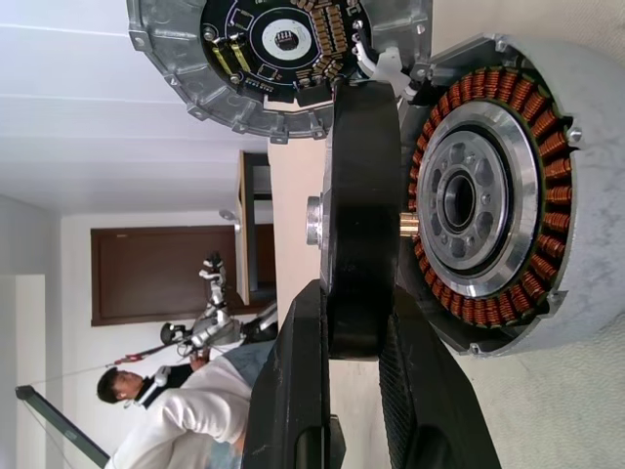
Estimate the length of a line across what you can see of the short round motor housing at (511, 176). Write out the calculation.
Actual size: about 7.7 cm
Edges: (511, 36), (511, 352)
Size in pixels = 352 - 36 = 316 px
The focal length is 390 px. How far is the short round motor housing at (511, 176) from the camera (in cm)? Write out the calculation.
Distance from the camera = focal length * actual size / size in pixels = 390 * 7.7 / 316 = 9.5 cm
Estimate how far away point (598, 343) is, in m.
0.101
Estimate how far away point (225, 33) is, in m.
0.117
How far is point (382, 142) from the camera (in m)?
0.079
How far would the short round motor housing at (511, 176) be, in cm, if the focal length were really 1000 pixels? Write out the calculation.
Distance from the camera = focal length * actual size / size in pixels = 1000 * 7.7 / 316 = 24.4 cm
